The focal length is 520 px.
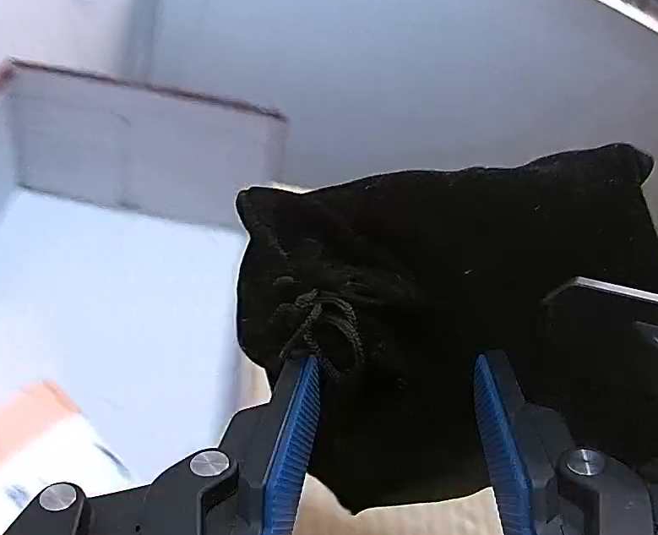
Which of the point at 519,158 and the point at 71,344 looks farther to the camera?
the point at 519,158

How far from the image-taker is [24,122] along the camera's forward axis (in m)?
0.294

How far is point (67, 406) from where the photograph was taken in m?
0.204

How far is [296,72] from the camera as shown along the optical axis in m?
0.700

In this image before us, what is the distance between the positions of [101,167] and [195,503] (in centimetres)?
30.4

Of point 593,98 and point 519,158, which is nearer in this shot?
point 593,98

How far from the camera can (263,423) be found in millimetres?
92

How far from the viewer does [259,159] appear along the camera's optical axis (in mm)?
320

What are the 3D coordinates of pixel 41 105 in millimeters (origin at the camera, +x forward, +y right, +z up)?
(285, -188, 98)

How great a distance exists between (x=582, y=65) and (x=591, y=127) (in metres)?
0.123

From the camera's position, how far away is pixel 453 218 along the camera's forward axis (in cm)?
12.7

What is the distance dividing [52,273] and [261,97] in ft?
1.647

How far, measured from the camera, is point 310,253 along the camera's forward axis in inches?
4.94

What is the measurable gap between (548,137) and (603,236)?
2.474 ft

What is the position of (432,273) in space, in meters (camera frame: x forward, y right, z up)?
(0.121, 0.024, -0.001)

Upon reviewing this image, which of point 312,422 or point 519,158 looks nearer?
point 312,422

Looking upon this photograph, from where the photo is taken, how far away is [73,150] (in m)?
0.312

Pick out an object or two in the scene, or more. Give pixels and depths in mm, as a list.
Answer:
- black velvet drawstring pouch (451, 295): 120 mm
- open white box (69, 208): 336 mm
- orange-and-white packet (10, 454): 178 mm
